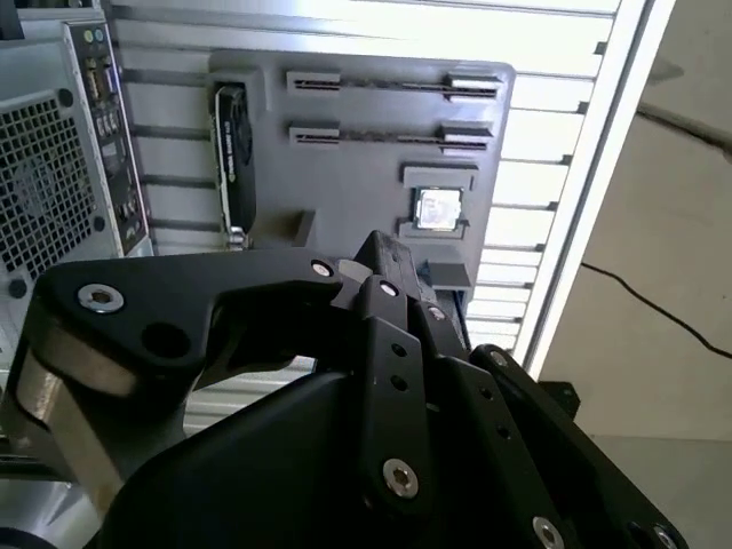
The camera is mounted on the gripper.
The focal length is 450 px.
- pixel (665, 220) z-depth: 1.234 metres
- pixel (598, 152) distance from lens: 0.353 metres
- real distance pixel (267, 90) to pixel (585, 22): 0.223 metres
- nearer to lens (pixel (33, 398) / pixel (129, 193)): Pixel (33, 398)
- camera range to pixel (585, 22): 0.303 metres
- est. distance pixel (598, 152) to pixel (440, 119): 0.131 metres
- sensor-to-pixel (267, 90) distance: 0.321 metres
